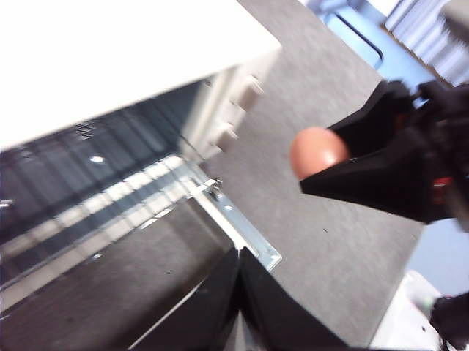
Input: State the lateral offset of the egg with respect to the gripper tips. Measure in inches.
Output: 2.1 in to the right
Input: Would the hand remain short of the egg following a 2.4 in forward move along its axis? Reply YES or NO.
Output: YES
